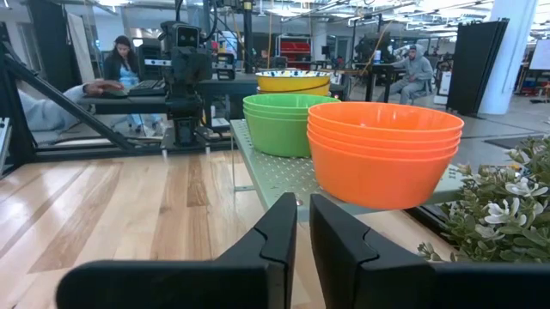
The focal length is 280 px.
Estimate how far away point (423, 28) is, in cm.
432.5
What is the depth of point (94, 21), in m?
3.732
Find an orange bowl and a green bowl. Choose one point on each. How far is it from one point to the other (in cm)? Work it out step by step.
Orange bowl: at (375, 183), depth ≈ 19.7 cm
Green bowl: at (278, 134), depth ≈ 30.2 cm
Gap in the image plane ≈ 8.0 cm
Depth gap = 30.2 − 19.7 = 10.5 cm
Total distance = √(gap in the image plane² + depth gap²) = √(8.0² + 10.5²) = 13.2 cm
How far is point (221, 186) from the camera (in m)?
0.551
